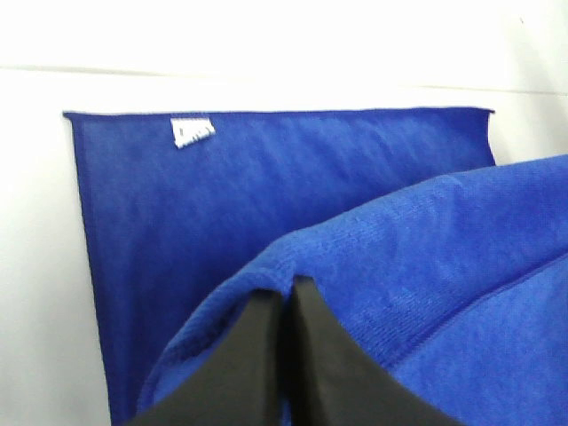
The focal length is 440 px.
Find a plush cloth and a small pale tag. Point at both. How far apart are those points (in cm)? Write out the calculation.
Plush cloth: at (176, 217), depth ≈ 25.9 cm
Small pale tag: at (190, 130), depth ≈ 28.3 cm
Offset across the image ≈ 5.5 cm
Depth offset = 28.3 − 25.9 = 2.4 cm
Straight-line distance = √(offset across the image² + depth offset²) = √(5.5² + 2.4²) = 6.0 cm
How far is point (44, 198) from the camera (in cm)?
23.8
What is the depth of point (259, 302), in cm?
10.0
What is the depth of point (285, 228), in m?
0.284
